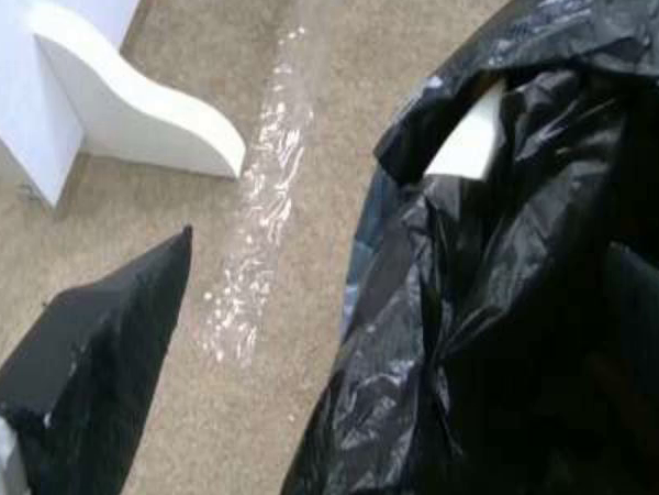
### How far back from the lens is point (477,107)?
I'd say 0.133 m.

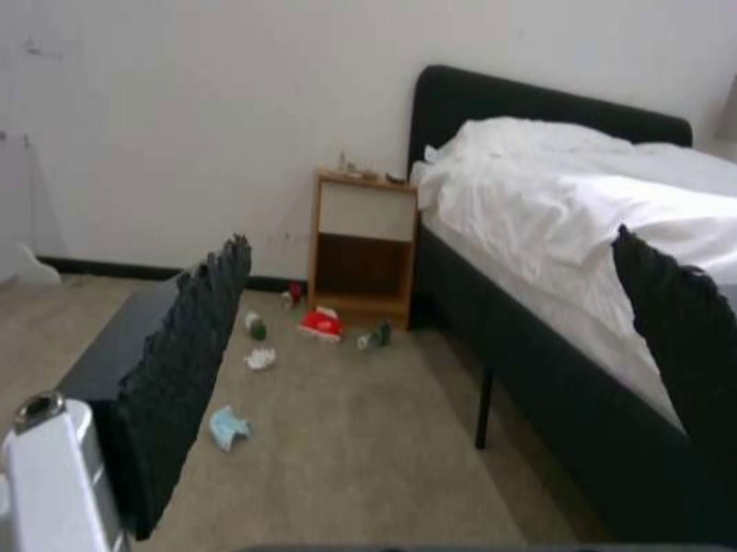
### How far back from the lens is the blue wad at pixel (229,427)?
I'd say 1.077 m.

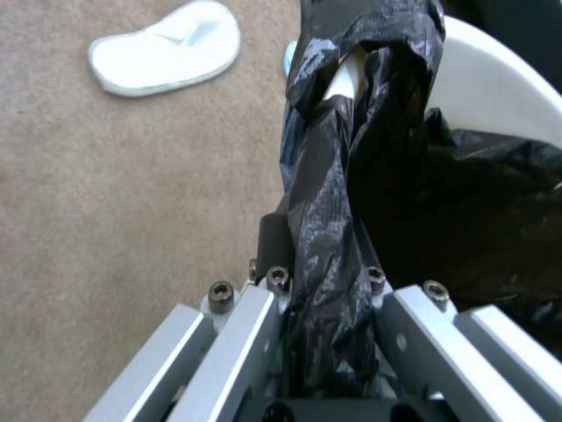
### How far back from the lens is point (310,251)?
I'd say 0.092 m.

